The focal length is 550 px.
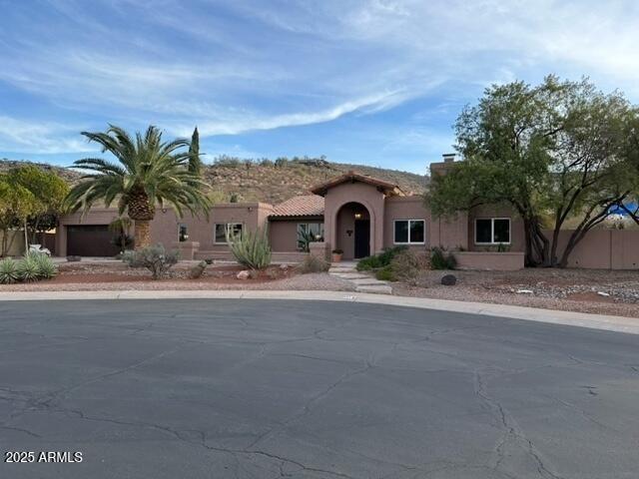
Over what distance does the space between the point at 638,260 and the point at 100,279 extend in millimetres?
24634

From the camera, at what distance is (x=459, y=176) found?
22.4 metres

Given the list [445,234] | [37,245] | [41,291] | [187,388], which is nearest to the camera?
[187,388]

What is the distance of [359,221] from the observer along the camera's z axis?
31641 mm

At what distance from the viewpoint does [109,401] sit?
590cm

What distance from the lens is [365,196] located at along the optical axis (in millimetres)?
29656

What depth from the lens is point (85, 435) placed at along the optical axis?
490 cm

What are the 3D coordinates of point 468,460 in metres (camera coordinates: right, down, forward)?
(1.22, 1.81, 4.48)

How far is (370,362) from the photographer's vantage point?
801 cm

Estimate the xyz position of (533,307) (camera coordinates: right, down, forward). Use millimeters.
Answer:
(5868, 1874, 14992)

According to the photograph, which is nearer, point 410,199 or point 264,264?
point 264,264

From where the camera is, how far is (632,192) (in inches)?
860

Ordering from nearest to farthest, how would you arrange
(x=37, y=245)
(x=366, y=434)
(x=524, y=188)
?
(x=366, y=434), (x=524, y=188), (x=37, y=245)

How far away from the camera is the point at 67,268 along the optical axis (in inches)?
1003

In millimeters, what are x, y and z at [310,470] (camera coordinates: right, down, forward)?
(-74, 1792, 4242)

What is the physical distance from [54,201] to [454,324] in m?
33.8

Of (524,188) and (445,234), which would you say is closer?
(524,188)

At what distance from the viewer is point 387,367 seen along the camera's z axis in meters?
7.70

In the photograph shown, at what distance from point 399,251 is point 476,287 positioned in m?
6.15

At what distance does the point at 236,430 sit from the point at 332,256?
24.0m

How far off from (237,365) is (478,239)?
74.7ft

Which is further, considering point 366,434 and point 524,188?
point 524,188

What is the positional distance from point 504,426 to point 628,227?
2902cm
